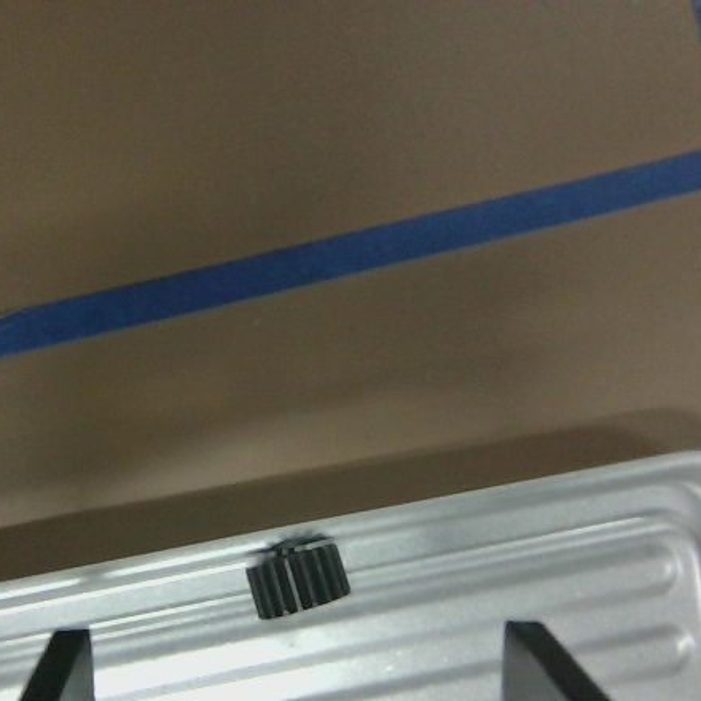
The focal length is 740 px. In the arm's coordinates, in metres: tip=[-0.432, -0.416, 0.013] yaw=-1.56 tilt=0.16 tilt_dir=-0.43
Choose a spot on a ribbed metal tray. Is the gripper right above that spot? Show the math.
Ribbed metal tray: at (623, 556)
Spot straight below the gripper: (287, 635)
Offset right in the image ≈ 0.082 m
Offset up in the image ≈ 0.016 m
Image right, in the arm's axes = (cos(yaw), sin(yaw)) = (cos(-1.56), sin(-1.56)) = (0.011, -1.000)
Image up, in the arm's axes = (-sin(yaw), cos(yaw)) = (1.000, 0.011)
Move = offset right × image right + offset up × image up = 0.082 × (0.011, -1.000) + 0.016 × (1.000, 0.011) = (0.017, -0.082) m
New position = tip + move = (-0.432, -0.416) + (0.017, -0.082) = (-0.415, -0.498) m
Distance to move = √(0.017² + (-0.082)²) = 0.084 m
Lined up (within 0.02 m)? 0.084 ≥ 0.02, so no
